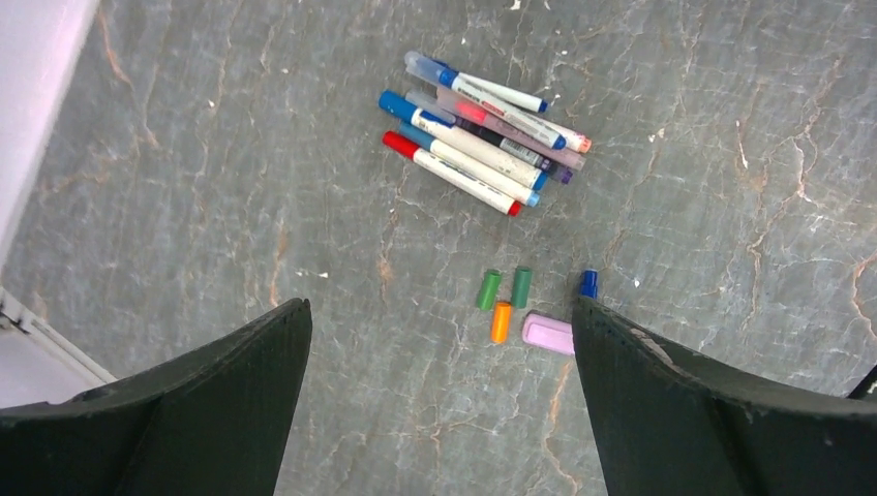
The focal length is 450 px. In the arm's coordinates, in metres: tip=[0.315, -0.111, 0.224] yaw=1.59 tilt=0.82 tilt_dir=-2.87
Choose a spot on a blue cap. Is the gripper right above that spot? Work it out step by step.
Blue cap: pixel (410, 131)
Where the gripper would land: (514, 248)
Gap right in the image ≈ -0.079 m
Gap up in the image ≈ 0.093 m
Image right, in the arm's axes = (cos(yaw), sin(yaw)) = (cos(1.59), sin(1.59)) = (-0.019, 1.000)
Image up, in the arm's axes = (-sin(yaw), cos(yaw)) = (-1.000, -0.019)
Move = gap right * image right + gap up * image up = -0.079 * (-0.019, 1.000) + 0.093 * (-1.000, -0.019) = (-0.091, -0.081) m
New position = tip + move = (0.315, -0.111) + (-0.091, -0.081) = (0.224, -0.192) m
Distance to move = sqrt((-0.091)^2 + (-0.081)^2) = 0.122 m
Lined up (within 0.02 m)? 0.122 >= 0.02, so no
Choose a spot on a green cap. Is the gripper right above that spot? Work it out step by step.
Green cap: pixel (485, 300)
Where the gripper would land: (514, 248)
Gap right in the image ≈ -0.021 m
Gap up in the image ≈ -0.041 m
Image right, in the arm's axes = (cos(yaw), sin(yaw)) = (cos(1.59), sin(1.59)) = (-0.019, 1.000)
Image up, in the arm's axes = (-sin(yaw), cos(yaw)) = (-1.000, -0.019)
Move = gap right * image right + gap up * image up = -0.021 * (-0.019, 1.000) + (-0.041) * (-1.000, -0.019) = (0.041, -0.020) m
New position = tip + move = (0.315, -0.111) + (0.041, -0.020) = (0.356, -0.131) m
Distance to move = sqrt(0.041^2 + (-0.020)^2) = 0.046 m
Lined up (within 0.02 m)? 0.046 >= 0.02, so no
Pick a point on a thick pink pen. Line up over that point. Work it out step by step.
Thick pink pen: pixel (458, 105)
Where the gripper would land: (514, 248)
Gap right in the image ≈ -0.039 m
Gap up in the image ≈ 0.108 m
Image right, in the arm's axes = (cos(yaw), sin(yaw)) = (cos(1.59), sin(1.59)) = (-0.019, 1.000)
Image up, in the arm's axes = (-sin(yaw), cos(yaw)) = (-1.000, -0.019)
Move = gap right * image right + gap up * image up = -0.039 * (-0.019, 1.000) + 0.108 * (-1.000, -0.019) = (-0.107, -0.041) m
New position = tip + move = (0.315, -0.111) + (-0.107, -0.041) = (0.208, -0.152) m
Distance to move = sqrt((-0.107)^2 + (-0.041)^2) = 0.115 m
Lined up already (within 0.02 m)? 0.115 >= 0.02, so no
